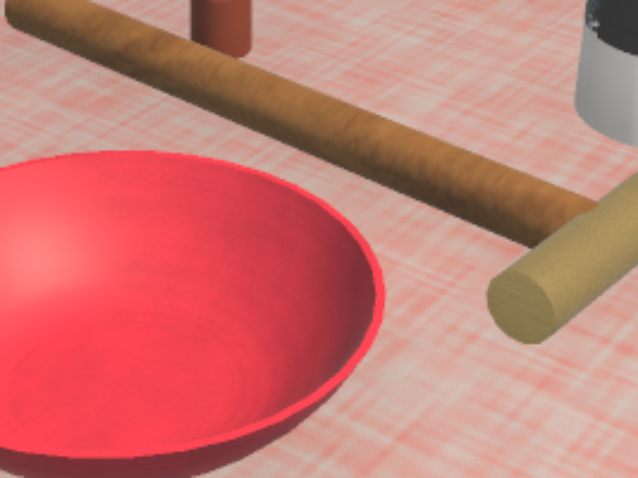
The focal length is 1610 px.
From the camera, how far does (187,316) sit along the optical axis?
54.5 cm

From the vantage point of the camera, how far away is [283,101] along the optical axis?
64.2 cm

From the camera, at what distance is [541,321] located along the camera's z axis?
53.9 centimetres

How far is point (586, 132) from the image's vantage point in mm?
676

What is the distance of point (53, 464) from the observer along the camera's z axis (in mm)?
429
